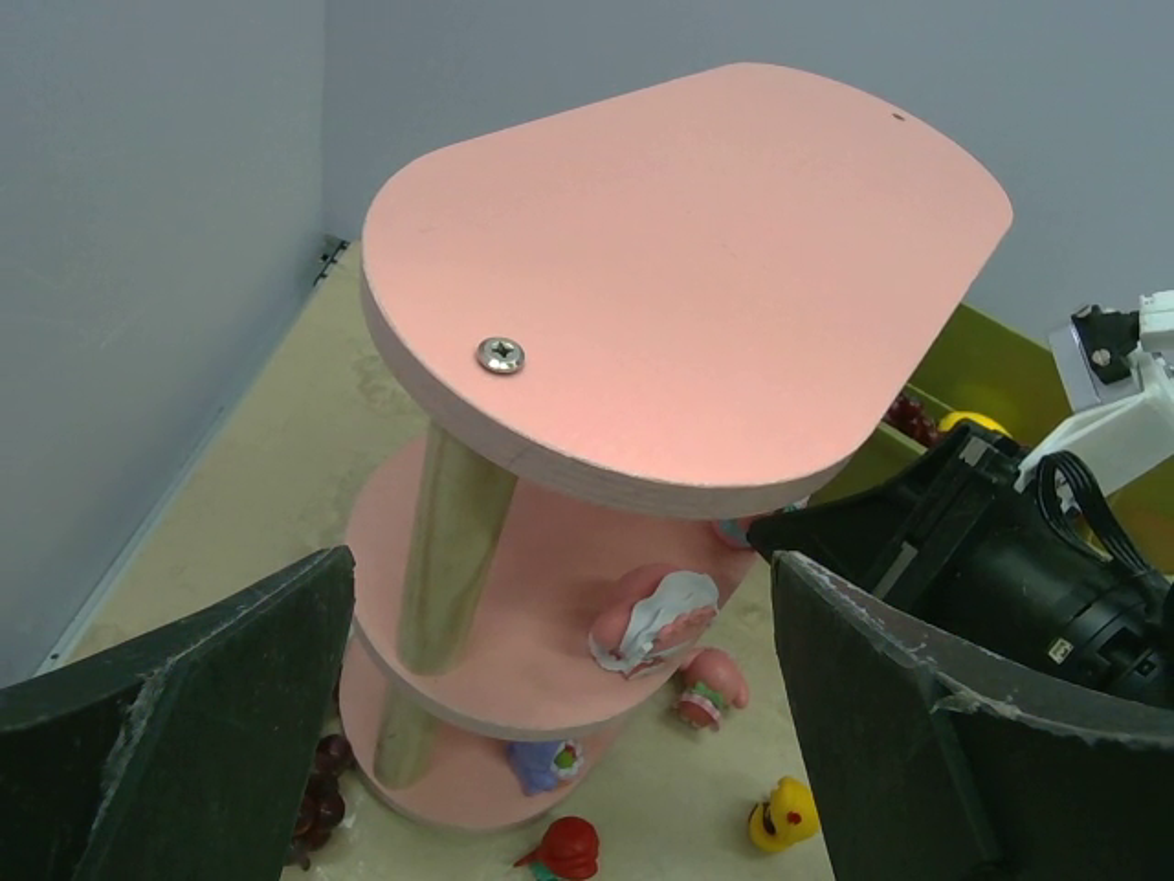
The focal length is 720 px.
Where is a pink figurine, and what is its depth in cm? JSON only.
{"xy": [663, 606], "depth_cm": 28.3}
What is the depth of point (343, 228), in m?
0.799
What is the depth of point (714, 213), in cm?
27.8
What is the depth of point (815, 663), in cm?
11.9
